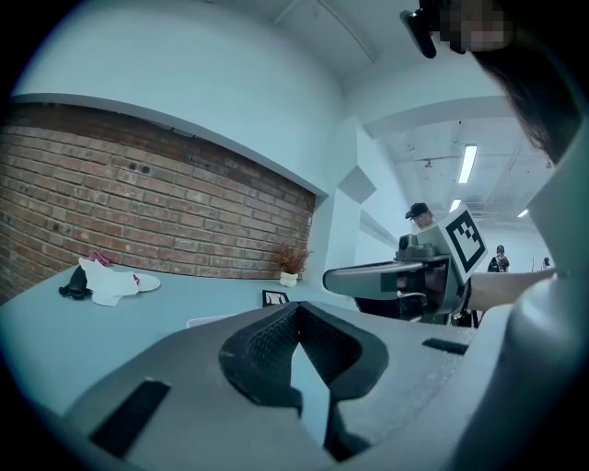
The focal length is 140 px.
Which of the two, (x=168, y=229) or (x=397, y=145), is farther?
(x=397, y=145)

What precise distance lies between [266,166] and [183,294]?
0.744m

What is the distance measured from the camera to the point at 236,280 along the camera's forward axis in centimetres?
71.5

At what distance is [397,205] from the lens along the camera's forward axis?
2.495m

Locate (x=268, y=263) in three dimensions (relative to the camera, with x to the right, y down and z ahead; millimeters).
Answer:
(-172, 186, 860)

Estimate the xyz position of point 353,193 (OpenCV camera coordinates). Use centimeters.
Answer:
(48.7, -34.0, 108.6)

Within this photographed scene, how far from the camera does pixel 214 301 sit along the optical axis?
423mm

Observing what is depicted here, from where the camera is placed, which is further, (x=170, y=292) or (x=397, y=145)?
(x=397, y=145)

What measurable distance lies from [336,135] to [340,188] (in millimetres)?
506

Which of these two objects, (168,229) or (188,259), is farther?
(188,259)

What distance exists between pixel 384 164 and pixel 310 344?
2753 mm

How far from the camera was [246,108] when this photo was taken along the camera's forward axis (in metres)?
0.563

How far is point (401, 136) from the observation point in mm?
1753

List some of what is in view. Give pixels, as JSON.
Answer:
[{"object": "tissue box", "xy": [211, 320]}]

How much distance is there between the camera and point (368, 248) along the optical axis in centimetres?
194.4

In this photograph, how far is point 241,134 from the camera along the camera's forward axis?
572 mm

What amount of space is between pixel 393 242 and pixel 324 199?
2484mm

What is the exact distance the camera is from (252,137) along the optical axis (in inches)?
24.00
